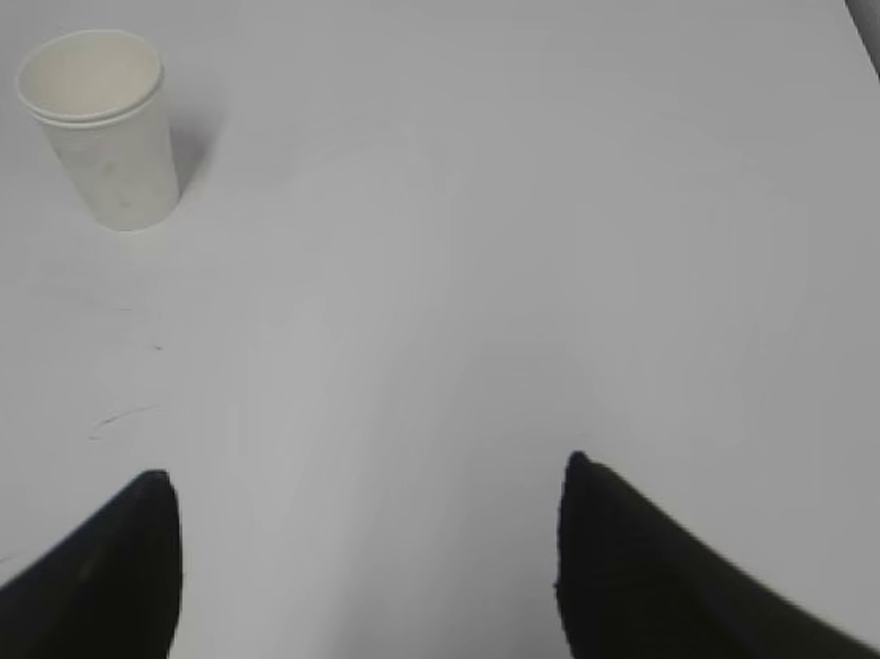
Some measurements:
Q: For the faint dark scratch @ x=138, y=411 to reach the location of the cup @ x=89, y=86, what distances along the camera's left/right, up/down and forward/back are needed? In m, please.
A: 0.040 to the left, then 0.175 up, then 0.047 forward
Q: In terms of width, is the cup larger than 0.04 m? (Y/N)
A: Y
